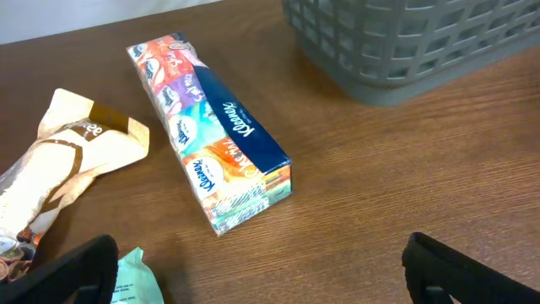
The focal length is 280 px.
### If a point cloud filter discards everything nearer than a cutoff distance, which of the beige snack packet located at <90, 142> or the green packet located at <137, 290> could survive while the other is cut?
the beige snack packet

### Sweeping your eyes across the image from right to left, which do you reach first, the colourful tissue pack or the beige snack packet located at <90, 142>?
the colourful tissue pack

### Suppose a laser rangefinder on the camera measures both. Which reflection returns later, the green packet located at <137, 290> or the beige snack packet located at <90, 142>?
the beige snack packet

### Panning a tight window horizontally from the beige snack packet located at <90, 142> toward the colourful tissue pack: is that a pan to the left or right?
right

### In the camera image, which side of the green packet located at <137, 290>, left or right, is the one nearer the gripper?
right

